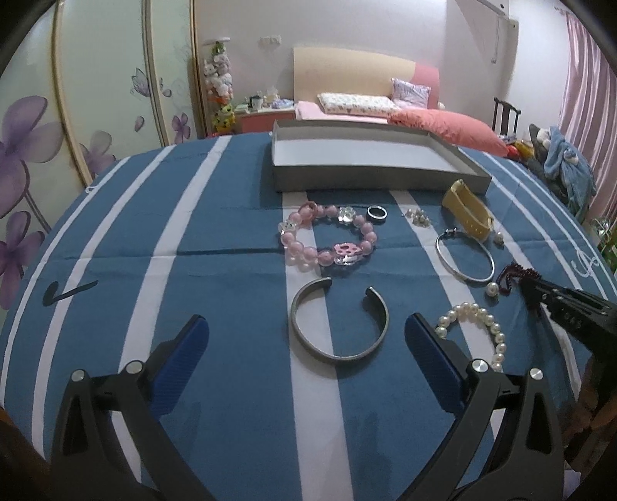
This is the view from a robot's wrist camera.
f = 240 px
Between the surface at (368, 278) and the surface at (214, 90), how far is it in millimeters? 2135
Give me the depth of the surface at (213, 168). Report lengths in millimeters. 320
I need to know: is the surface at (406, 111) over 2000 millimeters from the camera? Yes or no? no
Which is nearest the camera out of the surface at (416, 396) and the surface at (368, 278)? surface at (416, 396)
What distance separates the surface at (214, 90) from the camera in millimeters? 1561
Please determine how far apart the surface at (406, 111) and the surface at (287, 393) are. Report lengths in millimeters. 1590
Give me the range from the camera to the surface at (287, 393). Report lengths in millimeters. 122
